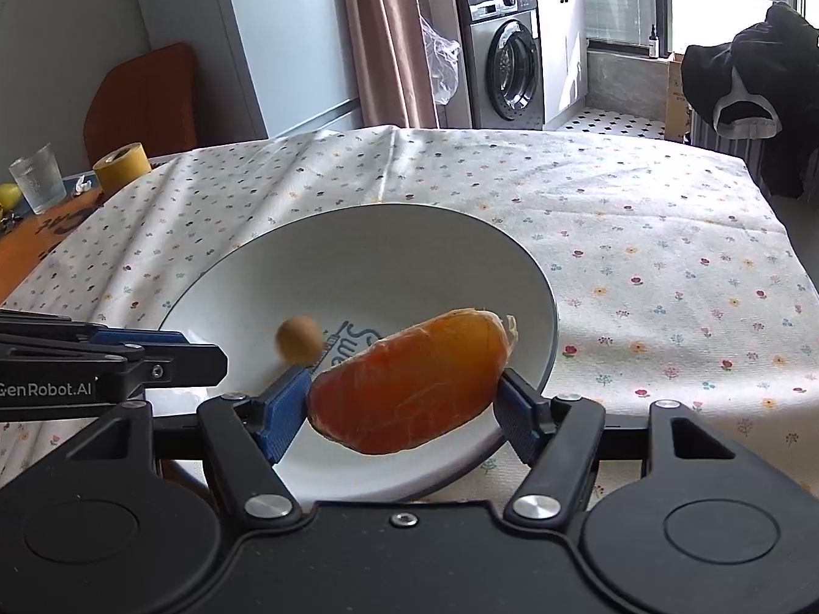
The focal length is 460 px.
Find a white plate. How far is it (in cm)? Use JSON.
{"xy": [368, 272], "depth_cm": 28.1}
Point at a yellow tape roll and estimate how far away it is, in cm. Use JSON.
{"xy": [127, 164], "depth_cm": 52.2}
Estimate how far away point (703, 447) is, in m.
0.07
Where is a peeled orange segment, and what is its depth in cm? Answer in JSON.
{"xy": [429, 376], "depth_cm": 12.4}
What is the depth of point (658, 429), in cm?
7.4
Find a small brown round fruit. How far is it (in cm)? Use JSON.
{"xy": [300, 335], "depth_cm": 23.2}
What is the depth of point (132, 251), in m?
0.36
